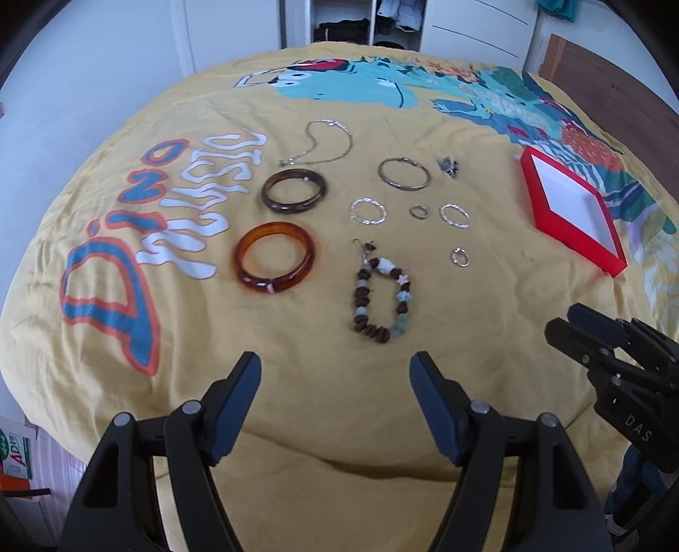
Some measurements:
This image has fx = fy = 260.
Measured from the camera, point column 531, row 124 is 48 centimetres away.
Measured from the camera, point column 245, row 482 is 12 centimetres away.
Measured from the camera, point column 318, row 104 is 41 centimetres away.
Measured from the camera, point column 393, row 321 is 21 centimetres away.
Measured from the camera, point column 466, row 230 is 27 centimetres away.
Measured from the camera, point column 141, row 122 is 45 centimetres away.
